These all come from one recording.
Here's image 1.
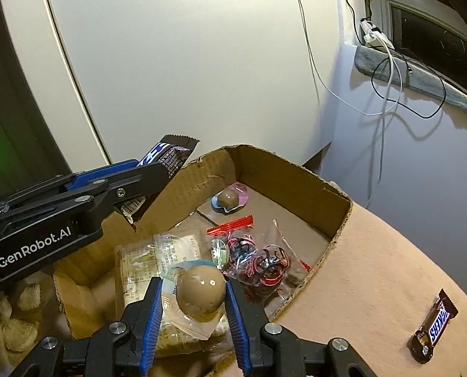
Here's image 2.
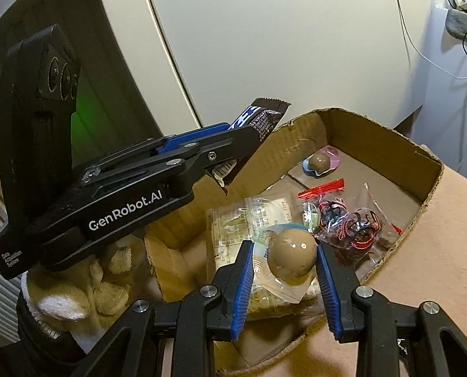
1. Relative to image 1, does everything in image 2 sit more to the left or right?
right
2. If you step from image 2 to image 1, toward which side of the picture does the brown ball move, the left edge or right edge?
left edge
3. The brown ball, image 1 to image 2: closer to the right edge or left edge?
right edge
